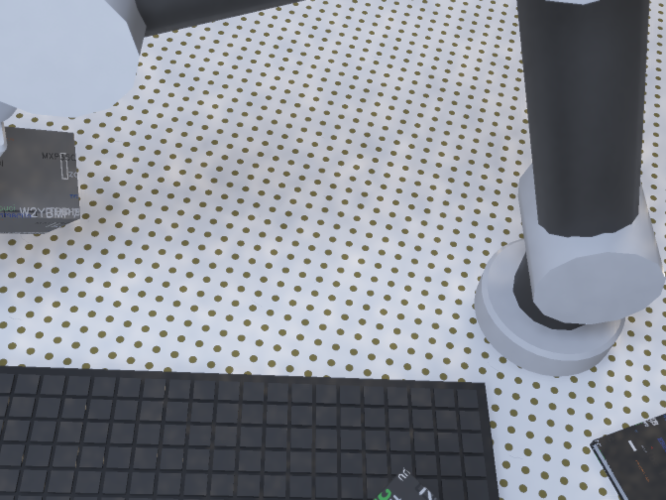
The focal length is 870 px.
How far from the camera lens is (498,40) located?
3.249 feet

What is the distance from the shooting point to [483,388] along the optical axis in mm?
705

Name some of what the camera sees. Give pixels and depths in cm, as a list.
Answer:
- keyboard (193, 436): 65.4 cm

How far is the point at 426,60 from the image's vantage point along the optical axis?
0.958 metres

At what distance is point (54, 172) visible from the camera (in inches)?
26.14

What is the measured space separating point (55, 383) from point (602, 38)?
18.24 inches

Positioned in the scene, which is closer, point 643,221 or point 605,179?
point 605,179

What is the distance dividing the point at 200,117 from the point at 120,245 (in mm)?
172

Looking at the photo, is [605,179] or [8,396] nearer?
[605,179]

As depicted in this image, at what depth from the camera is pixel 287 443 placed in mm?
660

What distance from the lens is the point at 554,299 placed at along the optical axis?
0.655 meters

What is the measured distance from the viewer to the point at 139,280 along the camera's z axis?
75.1 cm

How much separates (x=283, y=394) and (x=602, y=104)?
32.8cm

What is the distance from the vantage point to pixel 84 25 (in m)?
0.420

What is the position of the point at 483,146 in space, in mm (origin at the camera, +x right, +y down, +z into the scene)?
(154, -106, 887)

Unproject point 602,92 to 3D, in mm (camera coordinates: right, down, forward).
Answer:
(158, -92, 507)

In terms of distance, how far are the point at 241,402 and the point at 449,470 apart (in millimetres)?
168
